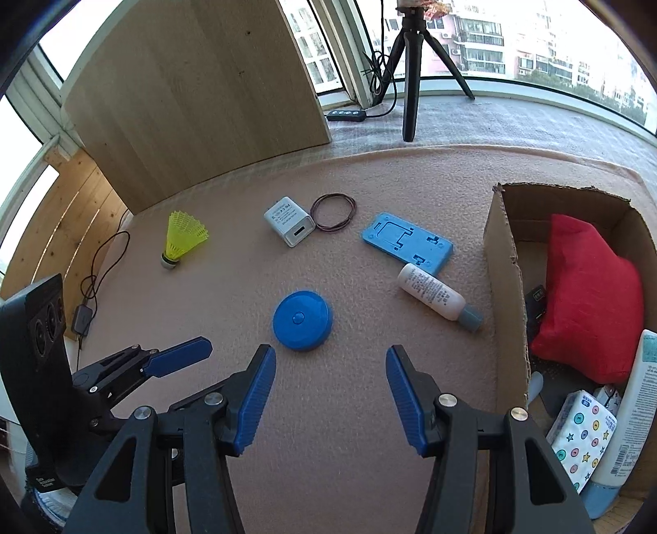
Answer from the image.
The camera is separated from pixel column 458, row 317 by 161 mm.
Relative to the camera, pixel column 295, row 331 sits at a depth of 197 mm.
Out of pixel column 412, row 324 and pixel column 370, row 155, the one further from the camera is pixel column 370, row 155.
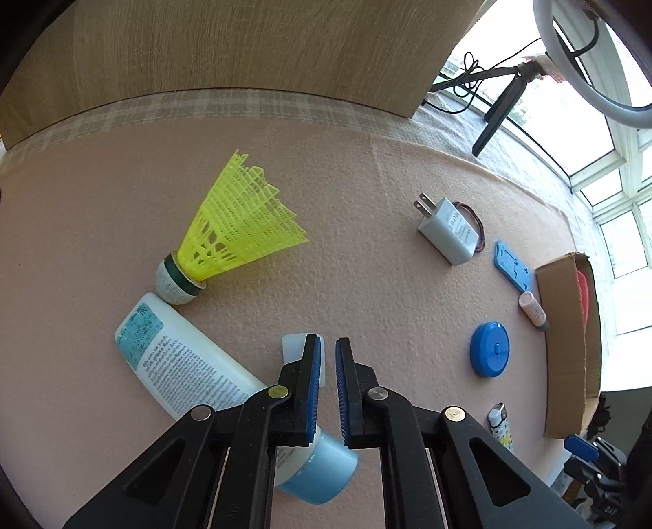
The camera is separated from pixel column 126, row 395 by 97 mm.
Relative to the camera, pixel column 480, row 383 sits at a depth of 176 mm.
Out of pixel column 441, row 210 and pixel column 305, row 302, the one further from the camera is pixel column 441, row 210.
